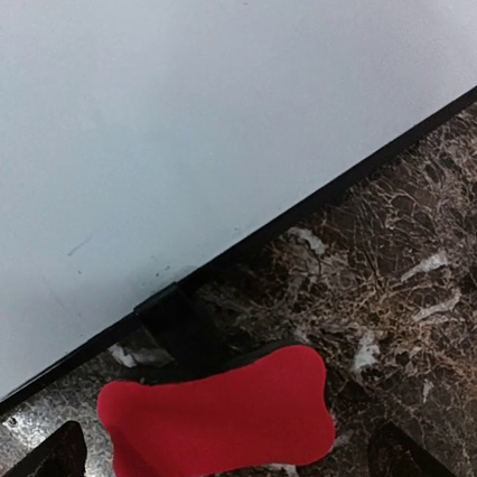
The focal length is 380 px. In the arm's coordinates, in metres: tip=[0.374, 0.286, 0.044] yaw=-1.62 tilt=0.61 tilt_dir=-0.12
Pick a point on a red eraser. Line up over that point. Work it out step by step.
Red eraser: pixel (214, 415)
Spot straight below the gripper: (226, 432)
Gap right in the image: about -0.003 m
Gap up in the image: about 0.005 m
Image right, in the arm's axes = (cos(yaw), sin(yaw)) = (cos(-1.62), sin(-1.62)) = (-0.049, -0.999)
Image up, in the arm's axes = (-sin(yaw), cos(yaw)) = (0.999, -0.049)
Move = gap right * image right + gap up * image up = -0.003 * (-0.049, -0.999) + 0.005 * (0.999, -0.049) = (0.005, 0.003) m
Goal = tip + move = (0.374, 0.286) + (0.005, 0.003) = (0.379, 0.289) m
Distance to move = sqrt(0.005^2 + 0.003^2) = 0.006 m
Lined up already (within 0.02 m)? 0.006 < 0.02, so yes
